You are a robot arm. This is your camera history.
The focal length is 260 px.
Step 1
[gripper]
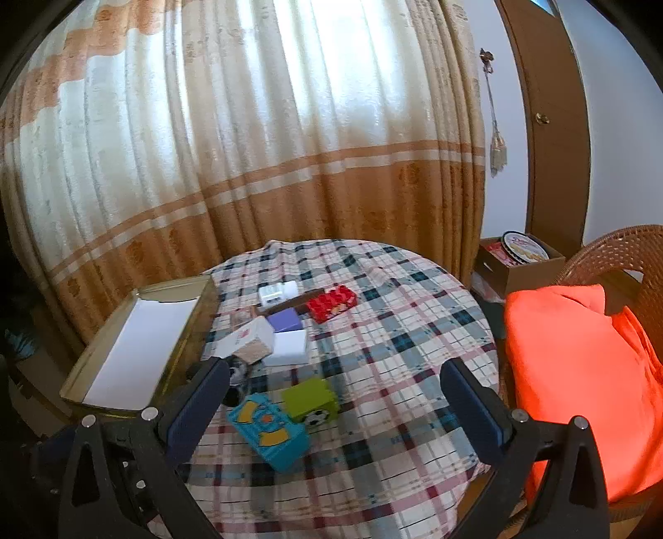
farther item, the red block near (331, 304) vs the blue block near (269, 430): red block
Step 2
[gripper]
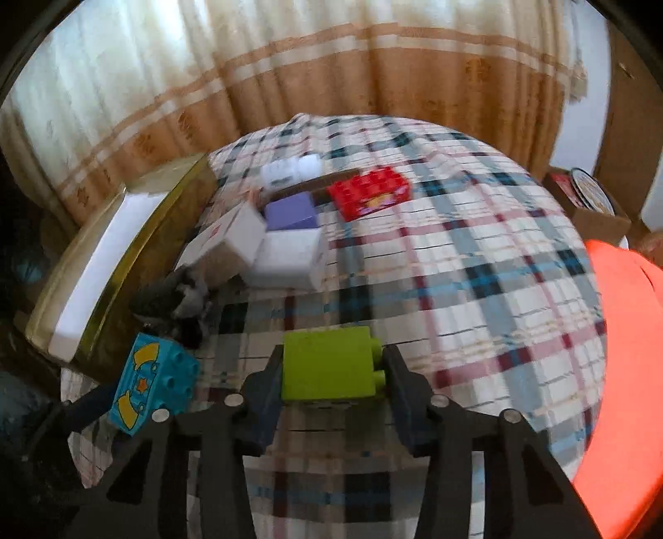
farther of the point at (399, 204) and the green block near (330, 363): point at (399, 204)
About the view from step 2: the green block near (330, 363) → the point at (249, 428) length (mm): 44
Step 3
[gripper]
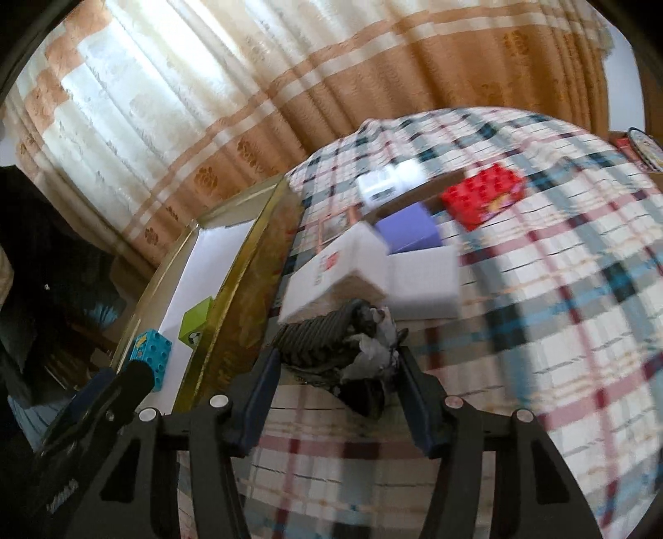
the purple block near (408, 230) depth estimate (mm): 162
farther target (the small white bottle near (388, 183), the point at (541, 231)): small white bottle near (388, 183)
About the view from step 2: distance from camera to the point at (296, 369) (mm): 101
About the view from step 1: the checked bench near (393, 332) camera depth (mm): 284
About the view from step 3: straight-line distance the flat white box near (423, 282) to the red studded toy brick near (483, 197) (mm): 83
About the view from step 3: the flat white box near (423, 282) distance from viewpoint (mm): 127
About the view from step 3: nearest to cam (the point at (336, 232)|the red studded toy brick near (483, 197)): red studded toy brick near (483, 197)
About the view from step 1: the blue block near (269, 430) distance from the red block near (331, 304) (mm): 188
